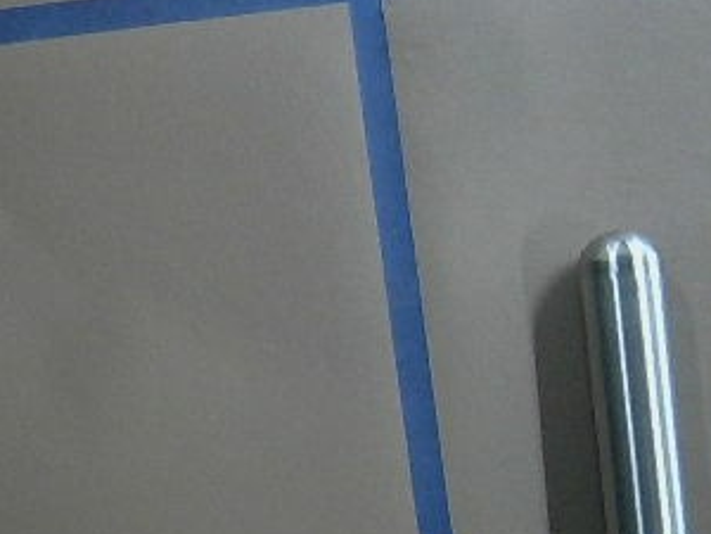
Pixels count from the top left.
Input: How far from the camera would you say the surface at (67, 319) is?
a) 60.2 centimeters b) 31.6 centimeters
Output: b)
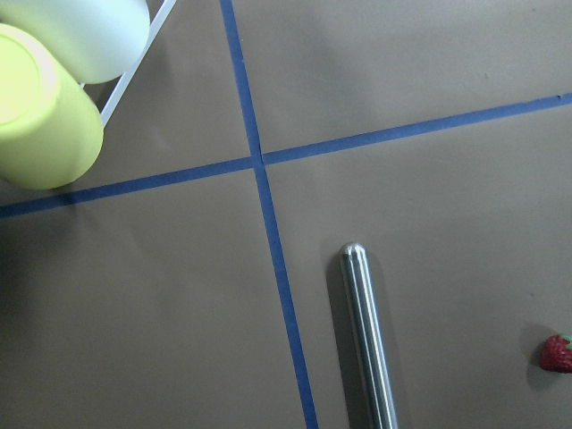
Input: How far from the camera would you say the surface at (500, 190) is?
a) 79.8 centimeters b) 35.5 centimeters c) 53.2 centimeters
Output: b)
